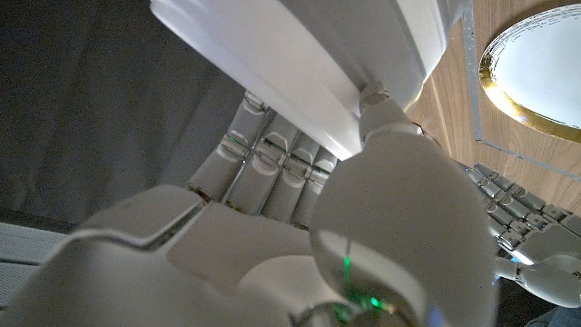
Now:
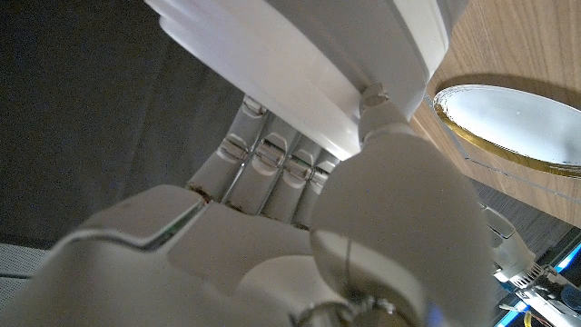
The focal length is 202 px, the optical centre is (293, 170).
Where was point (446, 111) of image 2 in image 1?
[493, 67]
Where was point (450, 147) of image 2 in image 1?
[463, 126]
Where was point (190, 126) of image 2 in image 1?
[163, 48]
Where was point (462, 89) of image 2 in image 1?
[545, 21]
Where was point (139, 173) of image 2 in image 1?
[81, 106]
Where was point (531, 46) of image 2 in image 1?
out of view
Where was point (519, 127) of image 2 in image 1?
out of view
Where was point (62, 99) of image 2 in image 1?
out of view
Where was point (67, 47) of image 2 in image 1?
out of view
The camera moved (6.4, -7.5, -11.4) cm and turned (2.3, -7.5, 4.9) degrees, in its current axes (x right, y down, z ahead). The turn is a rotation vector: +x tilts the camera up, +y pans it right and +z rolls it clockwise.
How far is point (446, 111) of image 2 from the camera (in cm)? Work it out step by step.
Same point in image 1: (493, 67)
Lens distortion: small, but non-square pixels can throw off triangulation
Estimated depth: about 44.8 cm
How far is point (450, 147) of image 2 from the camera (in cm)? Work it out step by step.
Same point in image 1: (463, 126)
Lens distortion: small
Without the rotation = (463, 126) rotated by (-2.3, 7.5, -4.9) degrees = (507, 112)
Disparity in x = 507 - 450 = 57 px
Pixels from centre = 507 - 293 = 214 px
Depth = (focal length * move right - pixels from centre * move ahead) / disparity = (202 * 6.4 - 214 * (-11.4)) / 57 = (1292.8 - (-2439.6)) / 57 = 3732.4 / 57 = 65.5 cm
